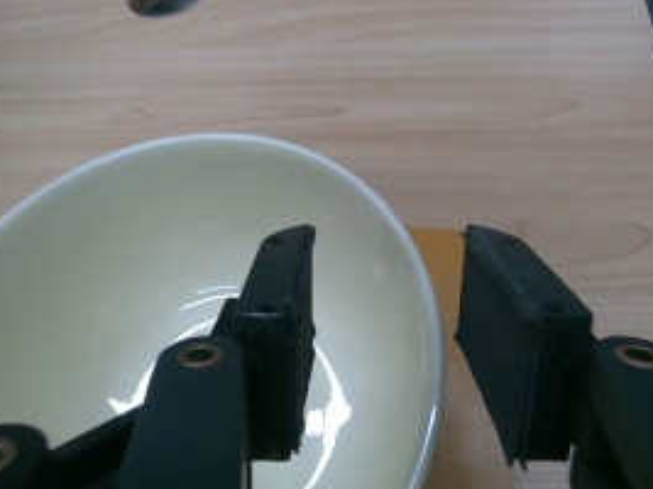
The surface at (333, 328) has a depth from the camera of 6 inches.
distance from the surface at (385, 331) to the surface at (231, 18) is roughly 8 inches
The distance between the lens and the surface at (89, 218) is 6 inches.
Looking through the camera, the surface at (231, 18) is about 11 inches away.
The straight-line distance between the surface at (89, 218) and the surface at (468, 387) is 5 inches.
